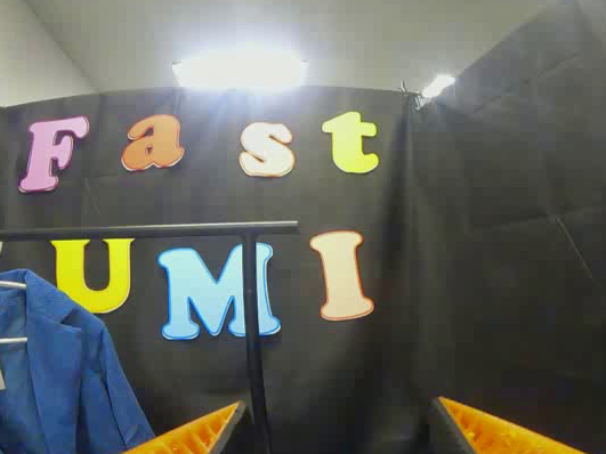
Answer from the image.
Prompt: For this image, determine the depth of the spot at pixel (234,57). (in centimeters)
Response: 276.8 cm

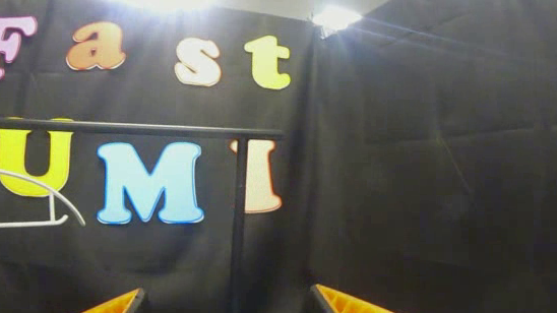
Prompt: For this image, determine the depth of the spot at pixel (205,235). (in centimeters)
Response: 104.7 cm

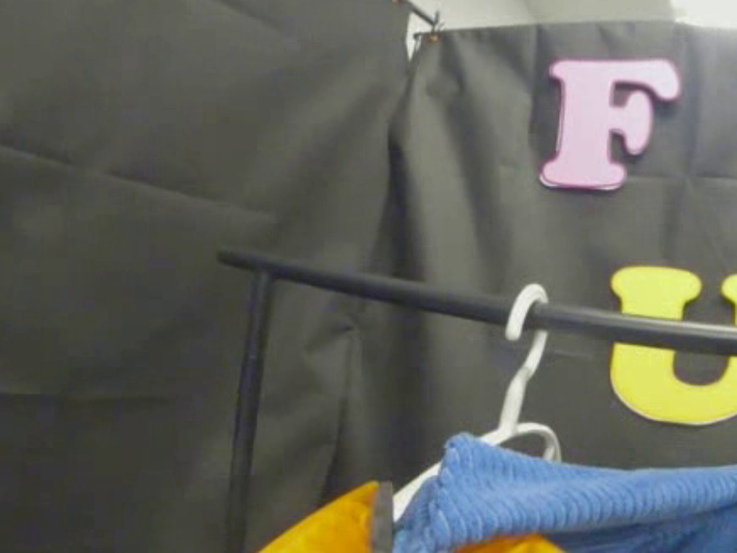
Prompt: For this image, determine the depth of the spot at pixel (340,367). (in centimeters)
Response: 105.5 cm

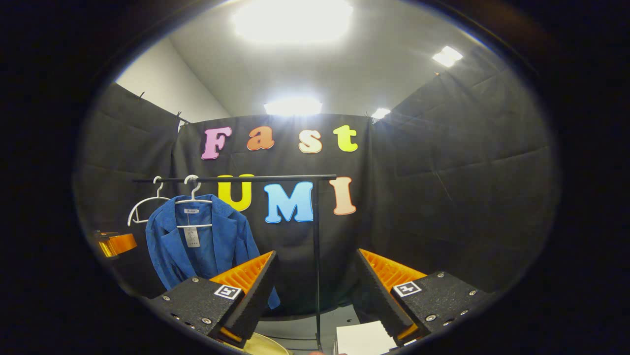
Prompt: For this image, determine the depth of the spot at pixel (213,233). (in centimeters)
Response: 40.8 cm

